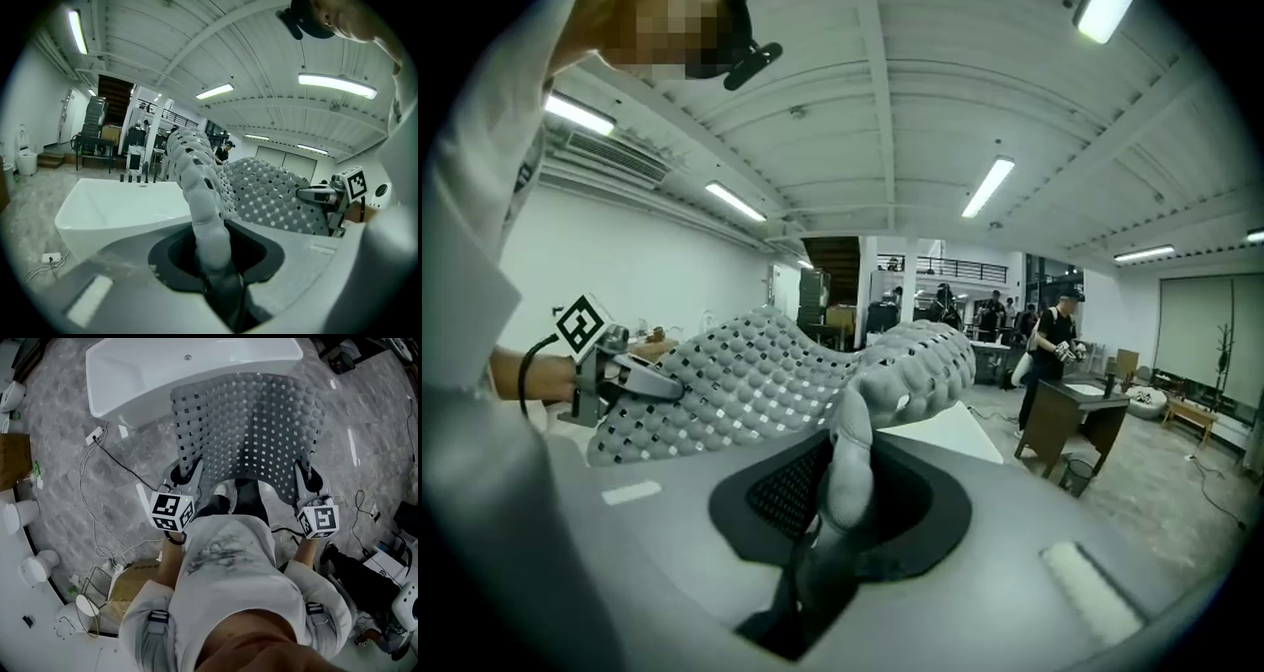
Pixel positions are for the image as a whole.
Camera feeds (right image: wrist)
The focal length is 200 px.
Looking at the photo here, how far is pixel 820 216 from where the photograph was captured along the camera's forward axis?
10.841 feet

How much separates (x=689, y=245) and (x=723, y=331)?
12.971 feet

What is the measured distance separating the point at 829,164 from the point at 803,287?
2.569 meters

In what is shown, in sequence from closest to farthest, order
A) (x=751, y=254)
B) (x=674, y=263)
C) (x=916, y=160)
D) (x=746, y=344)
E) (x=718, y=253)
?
(x=746, y=344)
(x=916, y=160)
(x=674, y=263)
(x=718, y=253)
(x=751, y=254)

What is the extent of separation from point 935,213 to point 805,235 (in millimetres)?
2517

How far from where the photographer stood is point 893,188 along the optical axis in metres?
2.099

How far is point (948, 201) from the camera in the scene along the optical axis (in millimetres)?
2337

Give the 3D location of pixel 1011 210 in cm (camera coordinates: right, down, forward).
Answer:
(240.3, -179.3, 207.4)

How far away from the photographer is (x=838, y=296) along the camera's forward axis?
17.340ft

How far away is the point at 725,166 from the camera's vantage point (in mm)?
1674

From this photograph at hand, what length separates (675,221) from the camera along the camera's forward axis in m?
2.406

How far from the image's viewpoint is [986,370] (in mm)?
3214

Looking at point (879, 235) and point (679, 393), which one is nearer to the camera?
point (679, 393)

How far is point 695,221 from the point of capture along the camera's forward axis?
2.667 metres

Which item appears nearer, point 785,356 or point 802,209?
point 785,356

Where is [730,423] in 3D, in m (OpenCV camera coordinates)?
(-0.160, 0.126, 0.241)

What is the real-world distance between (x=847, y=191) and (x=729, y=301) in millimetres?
3343
